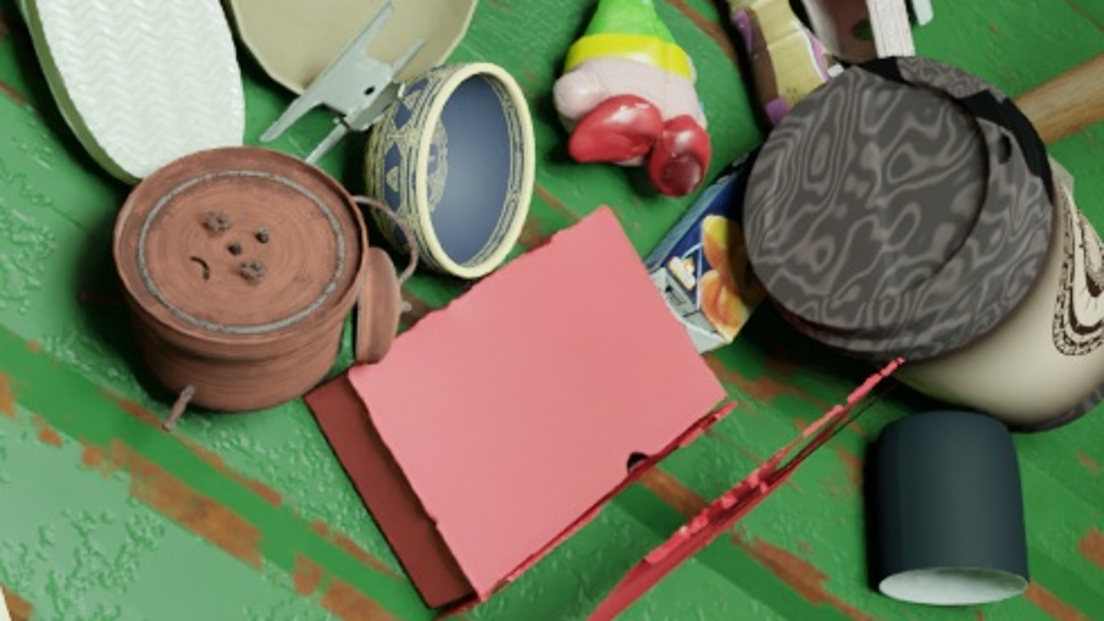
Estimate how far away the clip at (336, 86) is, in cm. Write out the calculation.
Endpoints: (394, 4), (262, 144)
Real span ≈ 10.0 cm
Span in the image = √((394 − 262)² + (144 − 4)²) = 192 px
Focal length ≈ 2060 px
Depth = focal length × real span / span in the image = 2060 × 10.0 / 192 = 107.3 cm
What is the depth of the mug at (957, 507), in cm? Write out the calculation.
Endpoints: (948, 409), (948, 607)
Real span ≈ 11.7 cm
Span in the image = 607 − 409 = 198 px
Depth = focal length × real span / span in the image = 2060 × 11.7 / 198 = 121.7 cm
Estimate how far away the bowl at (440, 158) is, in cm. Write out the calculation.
Endpoints: (460, 63), (460, 280)
Real span ≈ 11.5 cm
Span in the image = 280 − 63 = 217 px
Depth = focal length × real span / span in the image = 2060 × 11.5 / 217 = 109.2 cm
